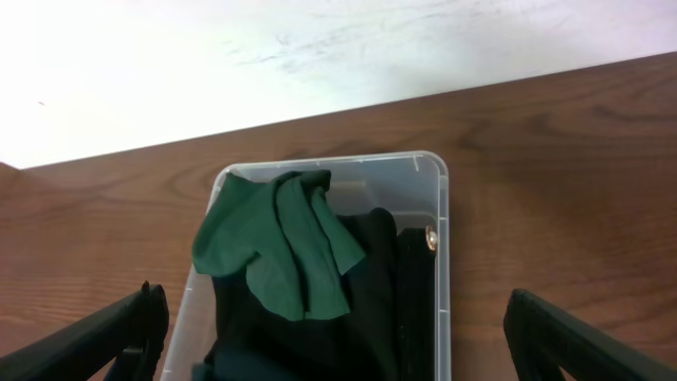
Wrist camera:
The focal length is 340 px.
Q: distance camera the container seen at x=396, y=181
In centimetres, please. Round it.
A: 39
Q: distance camera the green garment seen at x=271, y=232
In centimetres, please. Round it.
A: 33
Q: Is the gripper lined up with the container to within 5 cm? True or false?
A: False
Q: Camera view: the green garment left or right of the gripper?
A: left
